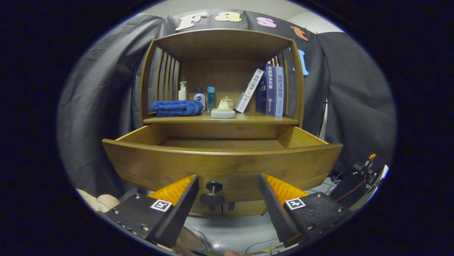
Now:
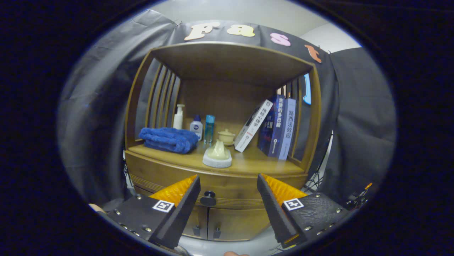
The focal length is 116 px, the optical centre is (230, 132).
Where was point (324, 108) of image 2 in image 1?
[314, 77]
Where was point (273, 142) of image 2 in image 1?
[268, 101]
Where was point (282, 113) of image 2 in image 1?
[273, 78]
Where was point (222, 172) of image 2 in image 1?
[228, 121]
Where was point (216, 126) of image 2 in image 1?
[217, 96]
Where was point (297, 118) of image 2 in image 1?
[286, 81]
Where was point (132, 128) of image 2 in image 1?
[146, 104]
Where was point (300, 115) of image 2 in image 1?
[288, 78]
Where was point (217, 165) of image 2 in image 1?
[224, 116]
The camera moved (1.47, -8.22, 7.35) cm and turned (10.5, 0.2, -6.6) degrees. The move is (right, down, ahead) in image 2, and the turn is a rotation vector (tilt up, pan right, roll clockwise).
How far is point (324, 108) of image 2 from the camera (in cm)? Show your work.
Match in image 1: (314, 77)
Lens distortion: too large to triangulate
Estimated depth ≈ 63.8 cm
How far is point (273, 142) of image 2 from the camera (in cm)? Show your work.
Match in image 1: (268, 101)
Lens distortion: too large to triangulate
Estimated depth ≈ 40.1 cm
